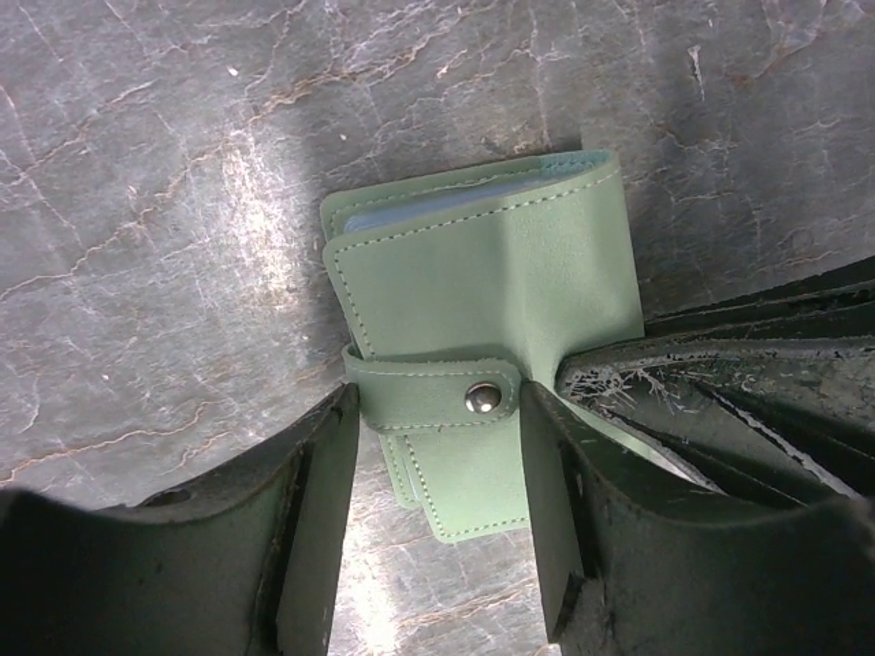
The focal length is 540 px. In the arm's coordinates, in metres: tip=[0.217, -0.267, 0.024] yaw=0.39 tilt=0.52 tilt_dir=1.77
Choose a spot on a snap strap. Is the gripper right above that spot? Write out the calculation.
Snap strap: at (424, 394)
Where the gripper would land: (438, 400)
Offset right in the picture ≈ -0.004 m
Offset up in the picture ≈ 0.005 m
Picture right, in the arm's axes = (cos(yaw), sin(yaw)) = (cos(0.39), sin(0.39)) = (0.925, 0.380)
Picture up, in the arm's axes = (-sin(yaw), cos(yaw)) = (-0.380, 0.925)
Move = offset right × picture right + offset up × picture up = -0.004 × (0.925, 0.380) + 0.005 × (-0.380, 0.925) = (-0.006, 0.003) m
New position = tip + move = (0.217, -0.267) + (-0.006, 0.003) = (0.211, -0.264) m
Length of the move = √((-0.006)² + 0.003²) = 0.007 m
Lined up (within 0.02 m)? 0.007 < 0.02, so yes
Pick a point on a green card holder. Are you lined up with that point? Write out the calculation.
Green card holder: at (479, 287)
Where the gripper would land: (438, 400)
Offset right in the picture ≈ 0.010 m
Offset up in the picture ≈ 0.034 m
Picture right, in the arm's axes = (cos(yaw), sin(yaw)) = (cos(0.39), sin(0.39)) = (0.925, 0.380)
Picture up, in the arm's axes = (-sin(yaw), cos(yaw)) = (-0.380, 0.925)
Move = offset right × picture right + offset up × picture up = 0.010 × (0.925, 0.380) + 0.034 × (-0.380, 0.925) = (-0.004, 0.035) m
New position = tip + move = (0.217, -0.267) + (-0.004, 0.035) = (0.213, -0.232) m
Length of the move = √((-0.004)² + 0.035²) = 0.035 m
Lined up (within 0.02 m)? 0.035 ≥ 0.02, so no
